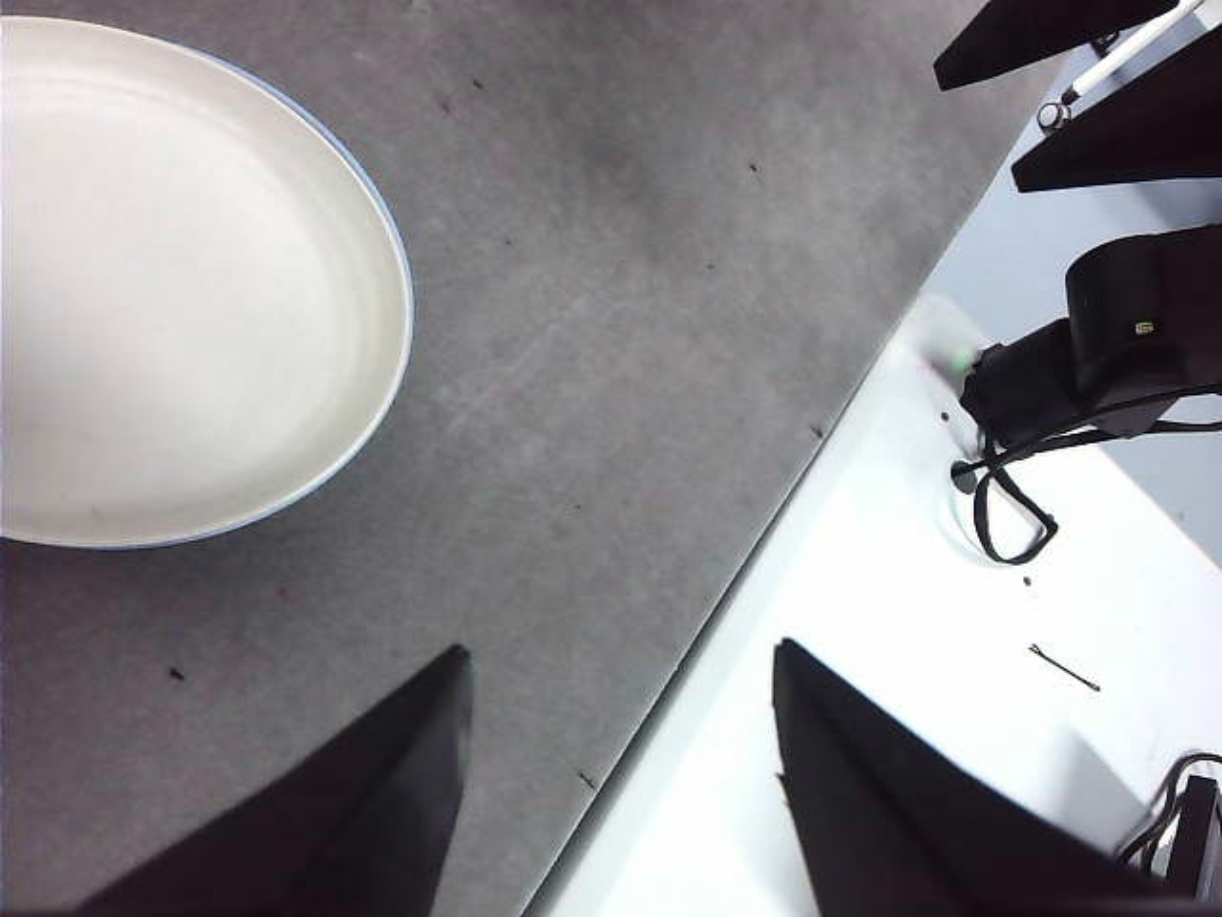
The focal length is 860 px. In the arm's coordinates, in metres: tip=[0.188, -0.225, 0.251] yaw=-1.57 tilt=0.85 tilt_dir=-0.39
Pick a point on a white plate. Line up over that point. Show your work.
White plate: pixel (174, 287)
Going straight down, the gripper lands at: (378, 772)
Error right in the picture ~ -0.097 m
Error up in the picture ~ 0.169 m
Picture right, in the arm's axes = (cos(yaw), sin(yaw)) = (cos(-1.57), sin(-1.57)) = (0.001, -1.000)
Picture up, in the arm's axes = (-sin(yaw), cos(yaw)) = (1.000, 0.001)
Move = error right * picture right + error up * picture up = -0.097 * (0.001, -1.000) + 0.169 * (1.000, 0.001) = (0.169, 0.097) m
Target = tip + move = (0.188, -0.225) + (0.169, 0.097) = (0.357, -0.128) m
Distance to move = sqrt(0.169**2 + 0.097**2) = 0.195 m
Lined up to begin with (within 0.02 m)? 0.195 >= 0.02, so no
